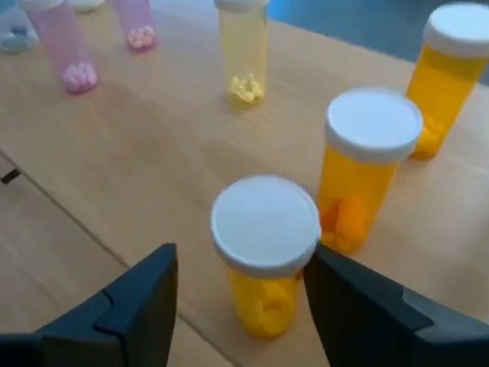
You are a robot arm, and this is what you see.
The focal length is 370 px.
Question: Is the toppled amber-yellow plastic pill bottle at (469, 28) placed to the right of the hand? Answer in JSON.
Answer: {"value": true}

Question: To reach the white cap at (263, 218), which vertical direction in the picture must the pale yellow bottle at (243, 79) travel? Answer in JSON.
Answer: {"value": "down"}

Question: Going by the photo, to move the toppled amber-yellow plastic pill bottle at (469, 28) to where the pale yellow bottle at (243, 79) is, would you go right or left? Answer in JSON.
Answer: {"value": "left"}

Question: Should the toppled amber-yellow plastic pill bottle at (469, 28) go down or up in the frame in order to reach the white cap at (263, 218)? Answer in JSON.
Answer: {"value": "down"}

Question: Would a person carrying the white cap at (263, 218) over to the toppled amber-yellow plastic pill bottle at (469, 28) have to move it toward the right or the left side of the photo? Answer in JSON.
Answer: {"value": "right"}

